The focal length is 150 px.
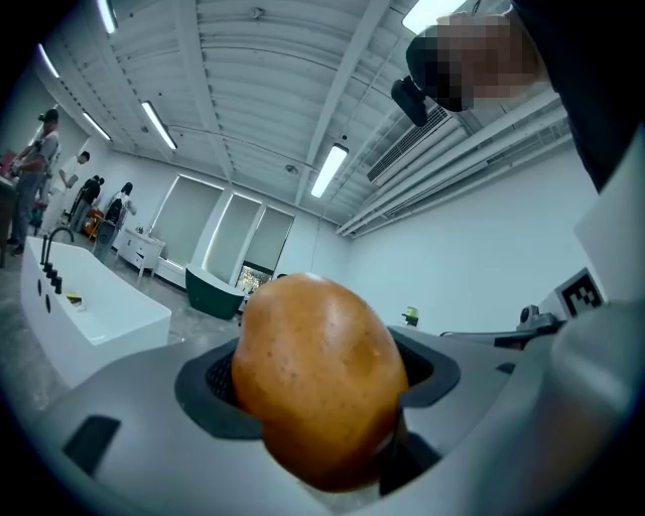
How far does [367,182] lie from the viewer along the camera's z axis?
2247 millimetres

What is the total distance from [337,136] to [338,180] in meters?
0.67

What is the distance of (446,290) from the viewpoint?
3.955 ft

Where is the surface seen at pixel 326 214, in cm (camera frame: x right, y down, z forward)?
(6.6, -95.7, 347.4)

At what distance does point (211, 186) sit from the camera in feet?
9.82

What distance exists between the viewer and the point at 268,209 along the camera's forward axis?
3421 millimetres

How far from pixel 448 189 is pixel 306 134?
189.9 cm

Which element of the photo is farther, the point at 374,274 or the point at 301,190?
the point at 301,190

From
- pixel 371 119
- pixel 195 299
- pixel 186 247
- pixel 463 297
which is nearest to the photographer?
pixel 463 297

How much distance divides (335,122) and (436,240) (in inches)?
70.28

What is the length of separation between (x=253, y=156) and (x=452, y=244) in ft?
10.54

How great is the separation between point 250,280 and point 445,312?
135.02 inches

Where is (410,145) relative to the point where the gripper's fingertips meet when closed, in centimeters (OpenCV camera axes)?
(85.1, -113.2, 107.4)

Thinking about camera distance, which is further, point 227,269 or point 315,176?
point 227,269

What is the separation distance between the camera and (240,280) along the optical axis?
3.12 metres

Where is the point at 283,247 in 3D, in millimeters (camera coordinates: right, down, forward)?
(-887, -173, 3352)

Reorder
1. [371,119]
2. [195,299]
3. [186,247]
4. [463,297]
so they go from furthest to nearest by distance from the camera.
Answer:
[186,247] > [195,299] > [371,119] > [463,297]

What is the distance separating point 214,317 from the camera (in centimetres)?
216.7

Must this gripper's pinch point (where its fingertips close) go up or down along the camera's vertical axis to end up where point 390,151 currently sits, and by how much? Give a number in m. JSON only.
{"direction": "up", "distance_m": 1.202}

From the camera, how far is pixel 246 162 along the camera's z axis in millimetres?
2492

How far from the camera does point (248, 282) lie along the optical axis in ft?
10.37

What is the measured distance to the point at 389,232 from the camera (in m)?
2.46

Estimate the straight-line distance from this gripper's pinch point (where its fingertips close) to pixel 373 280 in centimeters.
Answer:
244.0

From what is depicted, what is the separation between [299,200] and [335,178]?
3.696 ft

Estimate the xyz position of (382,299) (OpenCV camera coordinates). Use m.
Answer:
(0.834, 0.632, 2.018)

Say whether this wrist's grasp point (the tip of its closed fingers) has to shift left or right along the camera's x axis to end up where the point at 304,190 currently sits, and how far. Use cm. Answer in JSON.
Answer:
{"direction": "left", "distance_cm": 38.6}

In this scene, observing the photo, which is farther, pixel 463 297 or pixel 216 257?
pixel 216 257
